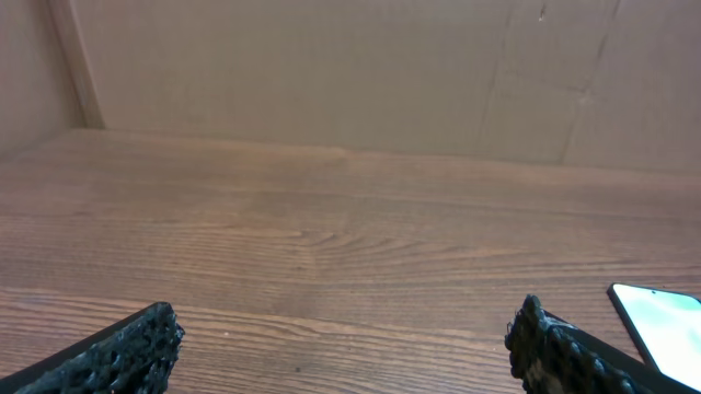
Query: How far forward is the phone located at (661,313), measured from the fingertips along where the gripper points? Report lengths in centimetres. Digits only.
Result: 16.4
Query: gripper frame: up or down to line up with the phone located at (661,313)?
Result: down
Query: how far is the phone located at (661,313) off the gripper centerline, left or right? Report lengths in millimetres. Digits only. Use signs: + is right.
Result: 274
